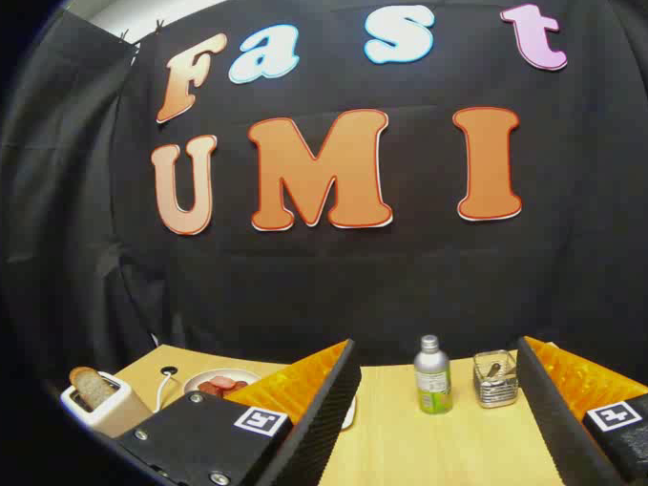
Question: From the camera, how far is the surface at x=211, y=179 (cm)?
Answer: 86.9

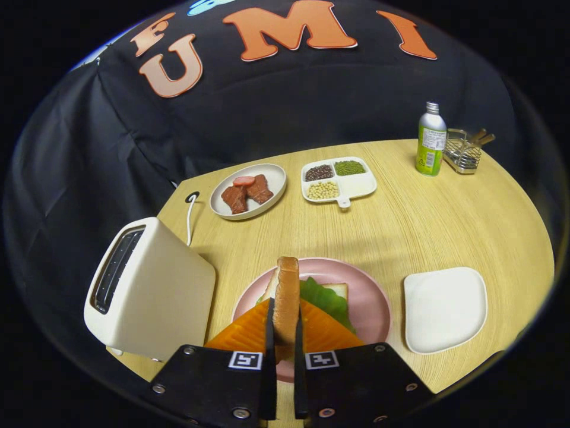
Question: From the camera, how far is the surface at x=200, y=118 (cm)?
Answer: 65.4

